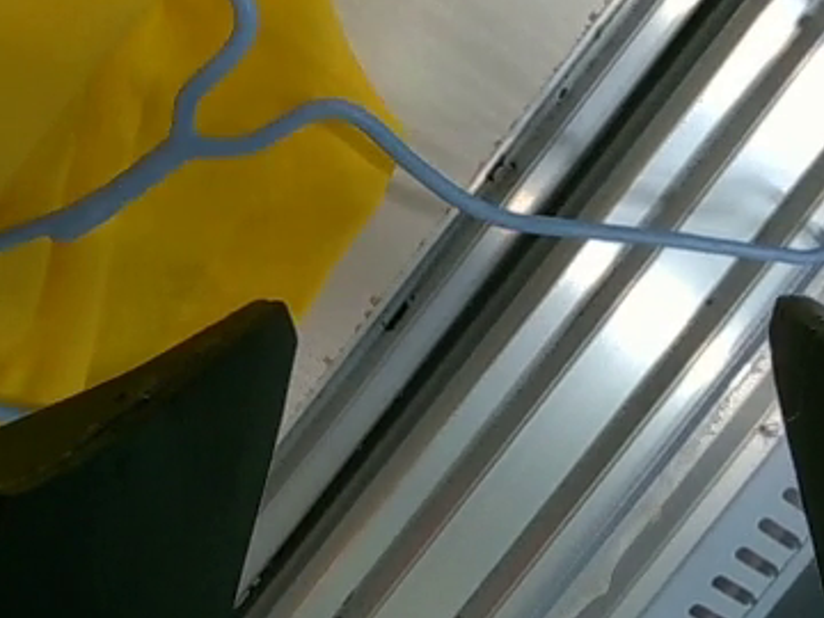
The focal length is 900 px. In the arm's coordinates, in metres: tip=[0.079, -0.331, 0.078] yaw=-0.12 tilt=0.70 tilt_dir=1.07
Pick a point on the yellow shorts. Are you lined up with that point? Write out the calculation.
Yellow shorts: pixel (3, 1)
Spot straight below the gripper: (440, 224)
Error right in the image ≈ -0.080 m
Error up in the image ≈ 0.052 m
Image right, in the arm's axes = (cos(yaw), sin(yaw)) = (cos(-0.12), sin(-0.12)) = (0.993, -0.120)
Image up, in the arm's axes = (-sin(yaw), cos(yaw)) = (0.120, 0.993)
Move = error right × image right + error up × image up = -0.080 × (0.993, -0.120) + 0.052 × (0.120, 0.993) = (-0.073, 0.061) m
Target = tip + move = (0.079, -0.331) + (-0.073, 0.061) = (0.006, -0.270) m
Length of the move = √((-0.073)² + 0.061²) = 0.095 m
Lined up (within 0.02 m)? 0.095 ≥ 0.02, so no
